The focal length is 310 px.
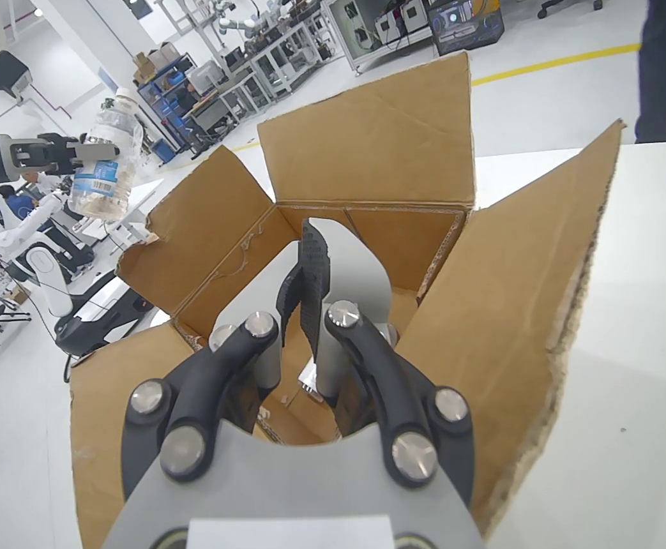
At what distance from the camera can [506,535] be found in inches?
9.93

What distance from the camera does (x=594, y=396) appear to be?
0.277m

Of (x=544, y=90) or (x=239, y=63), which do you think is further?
(x=239, y=63)

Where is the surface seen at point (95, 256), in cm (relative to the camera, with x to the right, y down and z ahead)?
(-345.9, -22.9, 410.0)

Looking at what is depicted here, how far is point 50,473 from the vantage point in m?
1.513

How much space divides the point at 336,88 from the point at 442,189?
3.908 meters

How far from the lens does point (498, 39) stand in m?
2.221

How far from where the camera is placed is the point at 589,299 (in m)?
0.324

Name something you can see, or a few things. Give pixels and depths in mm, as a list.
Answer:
- held bottle (108, 163): 347 mm

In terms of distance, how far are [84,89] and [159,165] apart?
206.4 cm

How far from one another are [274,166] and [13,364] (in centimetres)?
400.2

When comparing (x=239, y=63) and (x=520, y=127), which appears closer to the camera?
(x=520, y=127)

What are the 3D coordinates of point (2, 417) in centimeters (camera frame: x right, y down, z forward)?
(-258.4, 114.7, 212.2)

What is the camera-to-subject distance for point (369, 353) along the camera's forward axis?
3.13 inches

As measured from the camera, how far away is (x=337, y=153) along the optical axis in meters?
0.332

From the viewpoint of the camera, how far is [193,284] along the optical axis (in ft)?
1.331

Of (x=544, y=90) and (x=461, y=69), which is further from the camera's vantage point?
(x=544, y=90)

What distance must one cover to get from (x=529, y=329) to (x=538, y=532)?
0.725 feet
